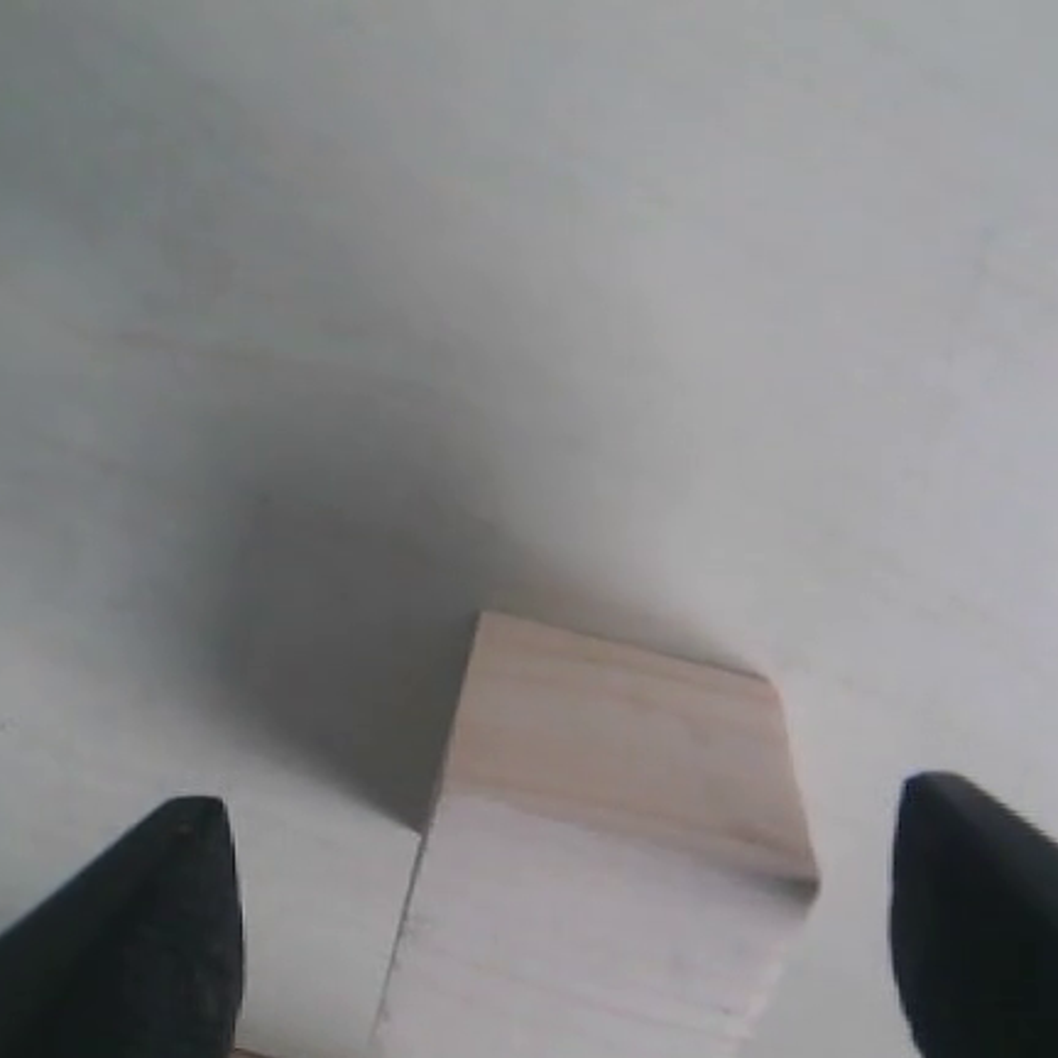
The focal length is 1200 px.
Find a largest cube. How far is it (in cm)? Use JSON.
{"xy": [615, 880], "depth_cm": 12.4}
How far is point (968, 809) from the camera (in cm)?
10.7
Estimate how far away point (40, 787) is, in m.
0.173
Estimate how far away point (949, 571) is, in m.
0.151
